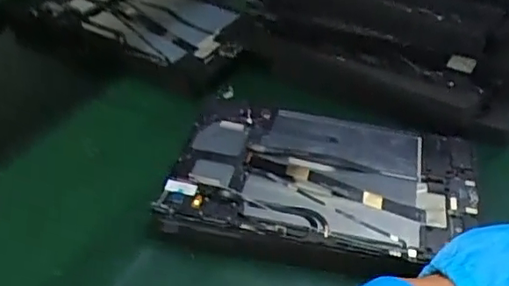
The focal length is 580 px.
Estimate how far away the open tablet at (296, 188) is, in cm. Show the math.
Edges: (174, 163), (477, 215)
Physical size: about 25.1 cm
Size in the image = sqrt((477 - 174)^2 + (215 - 163)^2) = 307 px
Distance from the camera = focal length * physical size / size in the image = 580 * 25.1 / 307 = 47.4 cm
